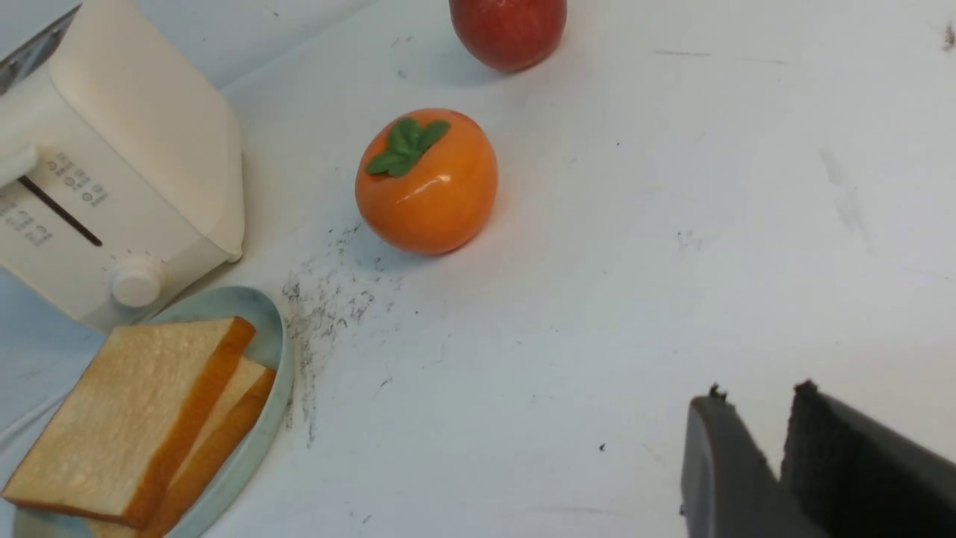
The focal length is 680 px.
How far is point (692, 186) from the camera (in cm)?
34.1
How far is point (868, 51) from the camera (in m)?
0.343
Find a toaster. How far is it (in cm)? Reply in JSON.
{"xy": [124, 211], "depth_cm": 43.3}
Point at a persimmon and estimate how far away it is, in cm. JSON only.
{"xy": [426, 178], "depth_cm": 35.9}
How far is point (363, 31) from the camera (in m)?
0.720
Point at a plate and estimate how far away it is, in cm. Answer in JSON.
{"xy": [217, 303], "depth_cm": 45.6}
